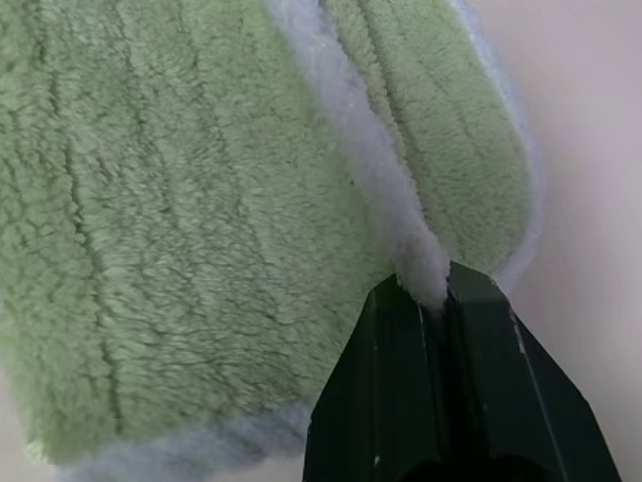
closer to camera: the spot at x=593, y=423 or the spot at x=108, y=264?
The spot at x=593, y=423
Where along the depth axis is the spot at x=554, y=440, counting from the camera, in centimeters?
5.8 cm
Of the spot at x=421, y=266 and the spot at x=309, y=143, which is a longer way from the camera?
The spot at x=309, y=143
Please tell me the depth of the spot at x=28, y=150 as seen from the camera. Measure in centimeters.
9.2 cm
